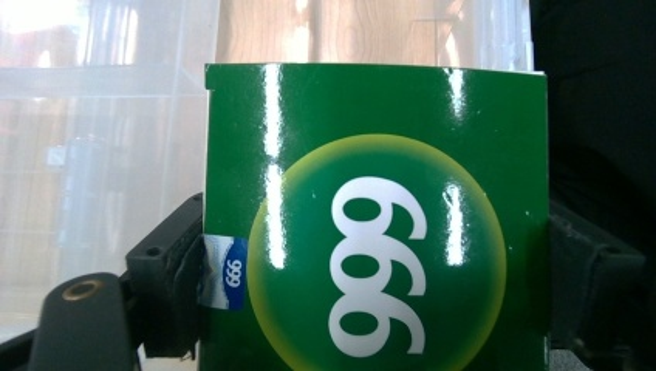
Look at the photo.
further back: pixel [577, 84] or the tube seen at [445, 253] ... Not in this picture
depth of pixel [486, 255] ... 7.3 cm
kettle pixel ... Not in the image
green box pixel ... [372, 224]
